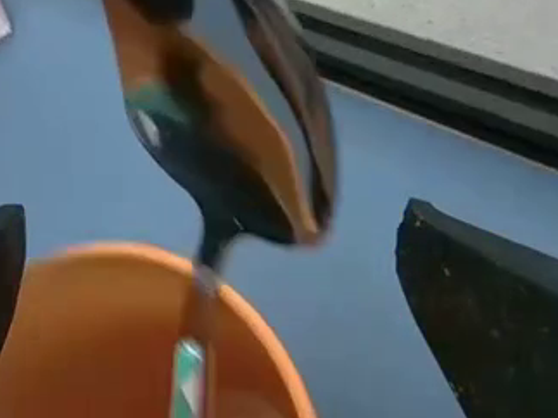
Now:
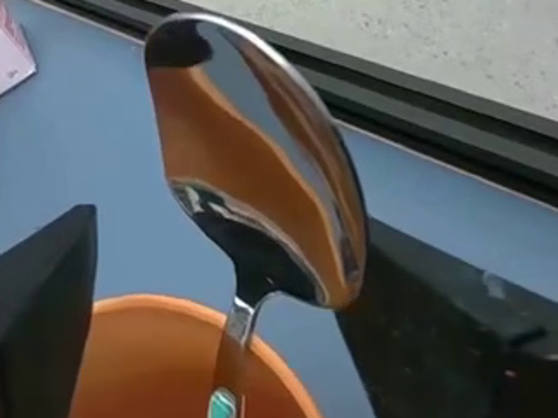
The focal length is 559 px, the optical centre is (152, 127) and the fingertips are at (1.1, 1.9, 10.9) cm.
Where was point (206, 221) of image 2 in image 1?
[166, 158]
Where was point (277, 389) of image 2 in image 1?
[249, 342]
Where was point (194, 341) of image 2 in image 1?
[162, 289]
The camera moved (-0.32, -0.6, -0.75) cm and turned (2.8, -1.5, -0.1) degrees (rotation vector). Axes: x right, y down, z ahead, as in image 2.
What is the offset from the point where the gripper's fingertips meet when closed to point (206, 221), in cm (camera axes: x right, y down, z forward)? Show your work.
In image 1: (166, 158)
Lens distortion: small
Corrected for the turn = (166, 158) rotated by (-2.8, 1.5, 0.1) degrees = (181, 186)
Shift in y = 186 - 221 = -35 px
Pixels from centre = 186 - 127 = 59 px
Depth = (focal length × move down - pixels from centre × move ahead) / shift = (559 × (-0.6) - 59 × (-0.75)) / (-35) = (-335.4 - (-44.25)) / (-35) = -291.15 / (-35) = 8.3 cm
Right of the camera = (x - centre x) × depth / focal length = (206 - 152) × 8.3 / 559 = 0.8 cm
Down from the camera = (y - centre y) × depth / focal length = (221 - 127) × 8.3 / 559 = 1.4 cm
From the fingertips = (right, down, depth) - fingertips = (0.8, 1.4, 8.3) - (1.1, 1.9, 10.9) = (-0.3, -0.5, -2.6) cm
Is that point where the fingertips would close? maybe
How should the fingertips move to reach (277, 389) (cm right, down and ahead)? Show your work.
In image 1: (249, 342)
Lens distortion: small, but the shift is too small to rely on once the turn is undone
Depth by eye ≈ 9.8 cm
Right of the camera = (x - centre x) × depth / focal length = (277 - 152) × 9.8 / 559 = 2.2 cm
Down from the camera = (y - centre y) × depth / focal length = (389 - 127) × 9.8 / 559 = 4.6 cm
From the fingertips = (right, down, depth) - fingertips = (2.2, 4.6, 9.8) - (1.1, 1.9, 10.9) = (1.1, 2.7, -1.1) cm
Is that point where the fingertips would close? no
